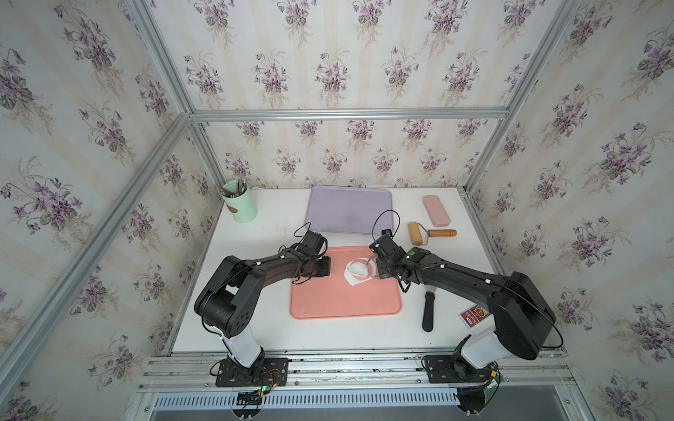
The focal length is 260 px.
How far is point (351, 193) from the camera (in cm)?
122.4
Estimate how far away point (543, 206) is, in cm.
86.1
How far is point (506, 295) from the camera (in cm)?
44.6
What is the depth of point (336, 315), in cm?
84.8
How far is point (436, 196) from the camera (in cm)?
119.4
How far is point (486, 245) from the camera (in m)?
1.061
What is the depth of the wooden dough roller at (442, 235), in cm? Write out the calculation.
True size: about 11.3 cm
Endpoints: (429, 235), (456, 235)
Apparent size = 456 - 429 = 27 px
Depth = focal length * true size / apparent size = 260 * 11.3 / 27 = 108.8 cm
